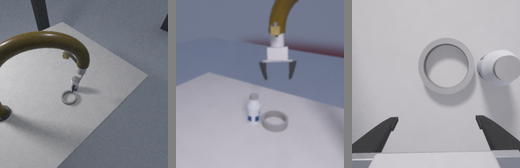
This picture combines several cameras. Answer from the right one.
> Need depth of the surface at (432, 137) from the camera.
32.8cm
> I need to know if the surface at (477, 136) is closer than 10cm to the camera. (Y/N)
N
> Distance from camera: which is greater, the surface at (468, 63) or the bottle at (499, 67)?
The surface at (468, 63)
